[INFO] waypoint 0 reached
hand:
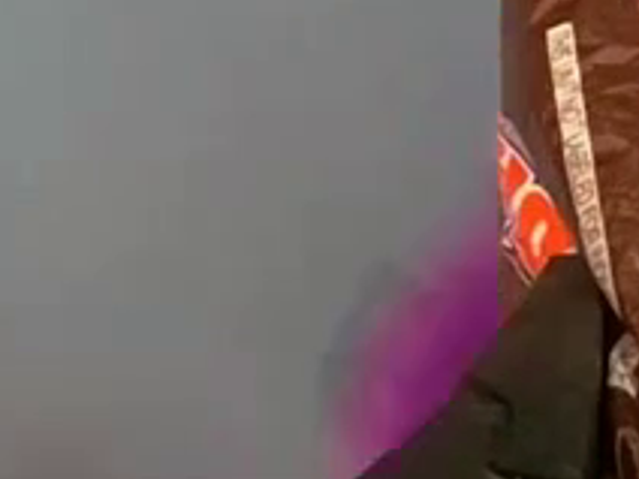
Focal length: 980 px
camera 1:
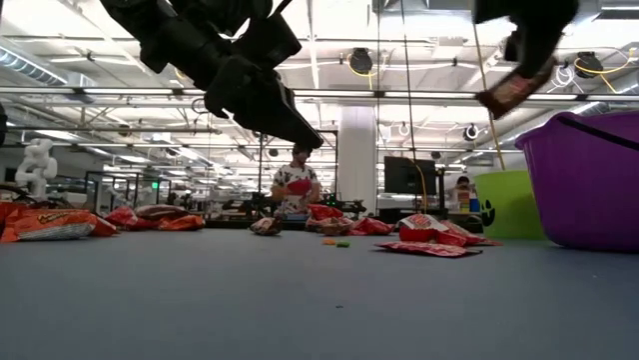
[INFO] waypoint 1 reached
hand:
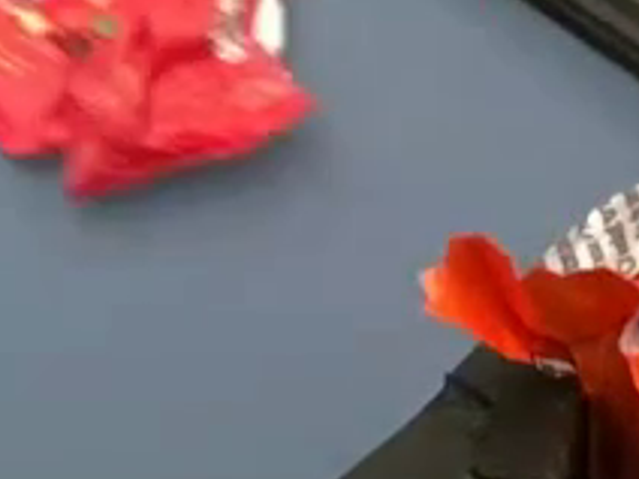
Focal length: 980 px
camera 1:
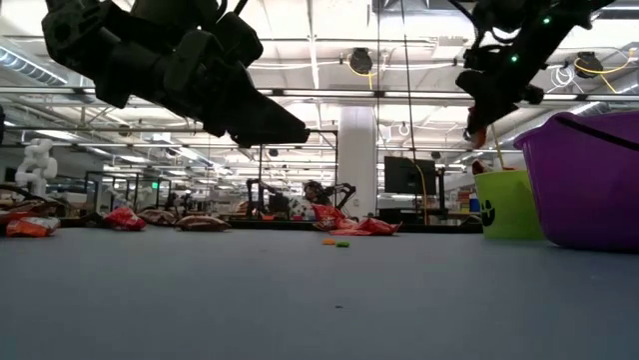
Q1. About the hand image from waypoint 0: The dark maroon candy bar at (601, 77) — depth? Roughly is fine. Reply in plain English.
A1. The camera is 4 inches from the dark maroon candy bar at (601, 77).

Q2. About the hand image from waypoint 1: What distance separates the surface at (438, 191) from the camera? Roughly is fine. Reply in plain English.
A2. 12 inches from the camera.

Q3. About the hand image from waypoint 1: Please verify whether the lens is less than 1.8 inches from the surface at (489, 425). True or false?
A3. False.

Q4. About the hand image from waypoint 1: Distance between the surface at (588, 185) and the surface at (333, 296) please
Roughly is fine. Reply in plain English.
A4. Around 4 inches, point to point.

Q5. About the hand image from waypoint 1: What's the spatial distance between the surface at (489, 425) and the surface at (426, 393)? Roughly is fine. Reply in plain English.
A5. They're about 9 inches apart.

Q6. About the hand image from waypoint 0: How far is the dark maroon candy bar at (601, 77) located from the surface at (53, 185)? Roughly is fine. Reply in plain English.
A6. Straight line: 11 inches.

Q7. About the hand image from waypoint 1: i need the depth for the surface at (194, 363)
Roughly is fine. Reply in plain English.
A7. The depth is 12 inches.

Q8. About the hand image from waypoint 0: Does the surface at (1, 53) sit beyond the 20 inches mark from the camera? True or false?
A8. False.

